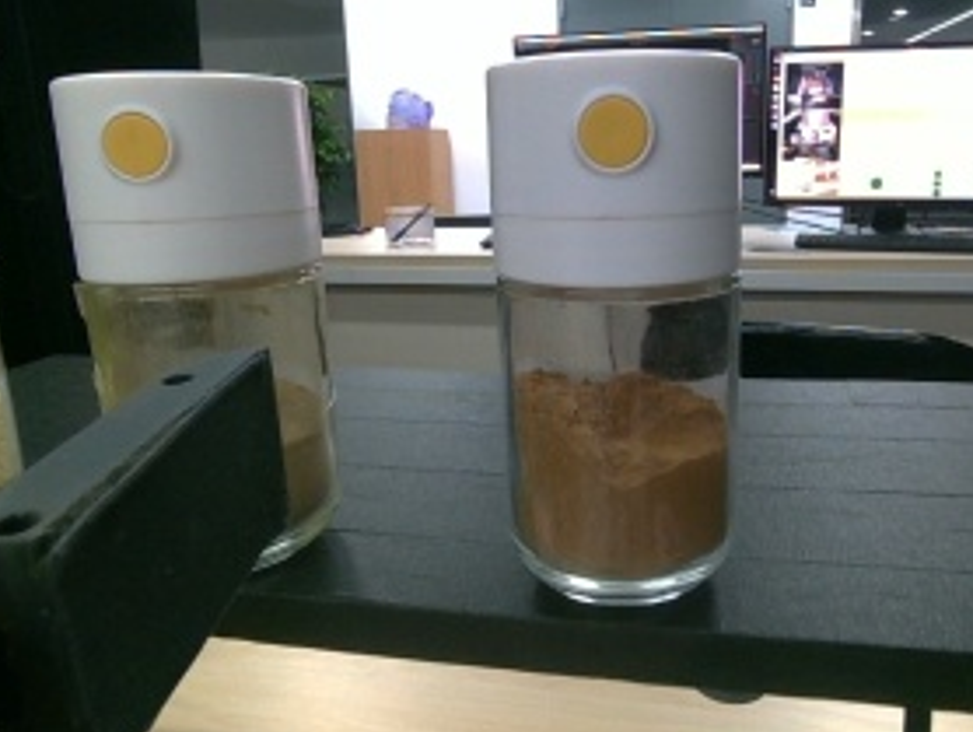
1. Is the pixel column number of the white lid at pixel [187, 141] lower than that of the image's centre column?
Yes.
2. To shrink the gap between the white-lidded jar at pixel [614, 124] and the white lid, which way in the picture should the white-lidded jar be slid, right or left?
Left.
